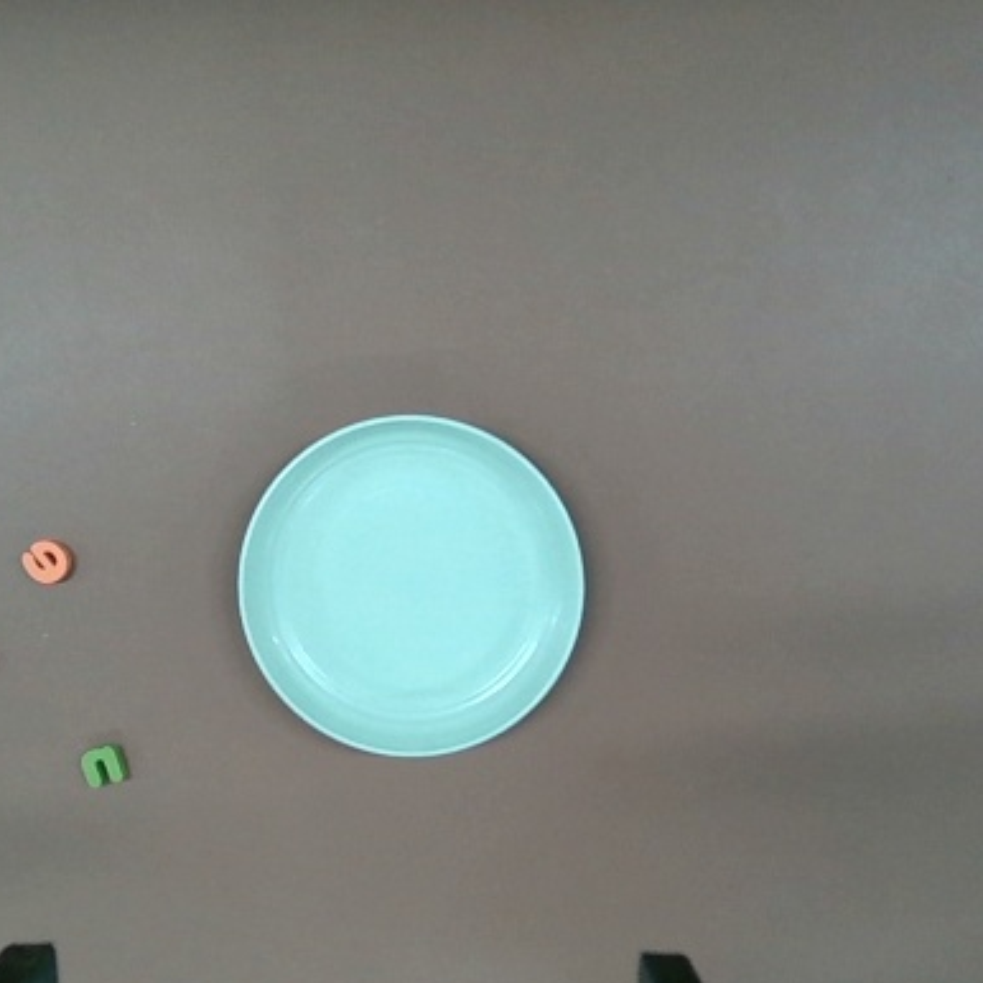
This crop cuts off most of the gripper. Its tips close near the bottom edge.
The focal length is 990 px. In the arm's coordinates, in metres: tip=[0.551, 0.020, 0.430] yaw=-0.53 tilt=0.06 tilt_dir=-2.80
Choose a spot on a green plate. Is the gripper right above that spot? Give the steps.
Green plate: at (408, 586)
Going straight down, the gripper lands at: (424, 598)
Offset right in the picture ≈ -0.010 m
Offset up in the picture ≈ 0.007 m
Picture right, in the arm's axes = (cos(yaw), sin(yaw)) = (cos(-0.53), sin(-0.53)) = (0.863, -0.506)
Picture up, in the arm's axes = (-sin(yaw), cos(yaw)) = (0.506, 0.863)
Move = offset right × picture right + offset up × picture up = -0.010 × (0.863, -0.506) + 0.007 × (0.506, 0.863) = (-0.005, 0.011) m
Goal = tip + move = (0.551, 0.020) + (-0.005, 0.011) = (0.546, 0.031) m
Distance to move = √((-0.005)² + 0.011²) = 0.012 m
Lined up (within 0.02 m)? 0.012 < 0.02, so yes
